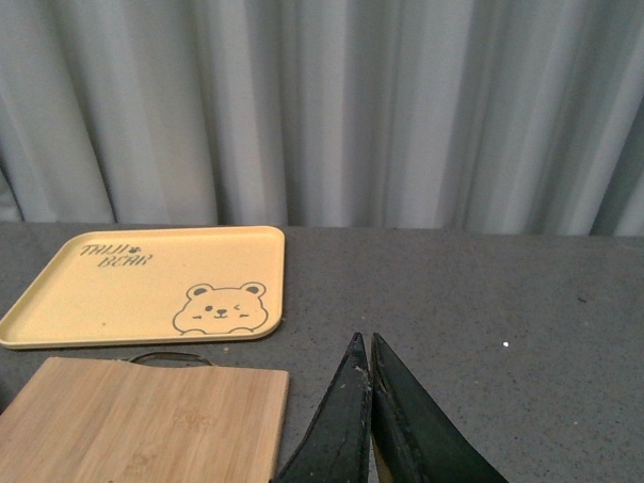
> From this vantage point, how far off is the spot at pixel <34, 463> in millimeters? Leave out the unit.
328
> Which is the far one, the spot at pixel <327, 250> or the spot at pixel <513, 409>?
spot at pixel <327, 250>
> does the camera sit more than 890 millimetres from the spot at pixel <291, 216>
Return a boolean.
false
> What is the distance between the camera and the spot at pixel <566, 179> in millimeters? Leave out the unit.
630
